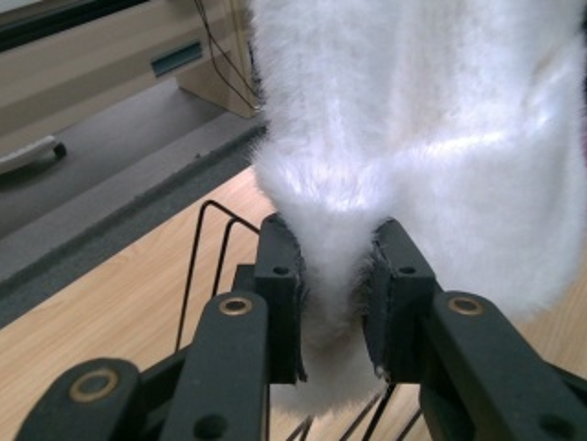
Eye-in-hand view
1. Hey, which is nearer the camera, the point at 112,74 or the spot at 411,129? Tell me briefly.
That's the spot at 411,129.
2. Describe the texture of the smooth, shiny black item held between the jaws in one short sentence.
The item held between the jaws is not smooth and black; it is white and fluffy.
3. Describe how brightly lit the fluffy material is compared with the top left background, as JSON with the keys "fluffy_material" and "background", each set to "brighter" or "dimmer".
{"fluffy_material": "brighter", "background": "dimmer"}
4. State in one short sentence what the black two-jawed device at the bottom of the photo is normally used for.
It is a gripper, normally used for grasping and holding objects.
